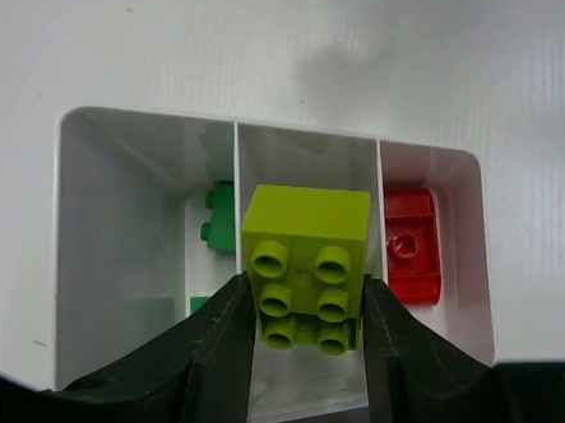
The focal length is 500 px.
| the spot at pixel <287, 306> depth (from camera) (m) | 0.137 |
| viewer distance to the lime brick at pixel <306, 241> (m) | 0.123 |
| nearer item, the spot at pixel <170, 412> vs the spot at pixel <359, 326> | spot at pixel <170, 412> |
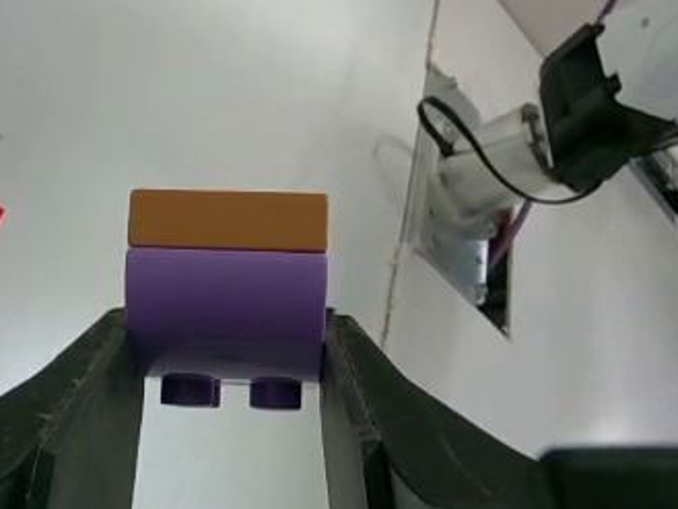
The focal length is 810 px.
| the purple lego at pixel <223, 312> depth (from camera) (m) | 0.127 |
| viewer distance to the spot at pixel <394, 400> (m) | 0.101 |
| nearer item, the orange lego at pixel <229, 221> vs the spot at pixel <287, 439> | orange lego at pixel <229, 221> |
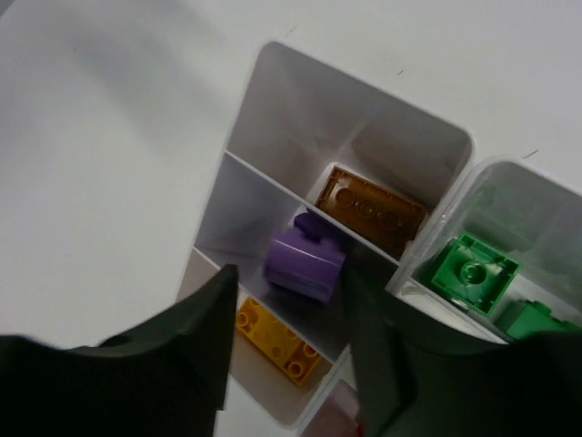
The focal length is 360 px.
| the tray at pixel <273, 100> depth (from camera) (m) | 0.168 |
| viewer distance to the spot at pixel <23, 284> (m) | 0.335 |
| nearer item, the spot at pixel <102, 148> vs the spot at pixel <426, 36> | spot at pixel <426, 36> |
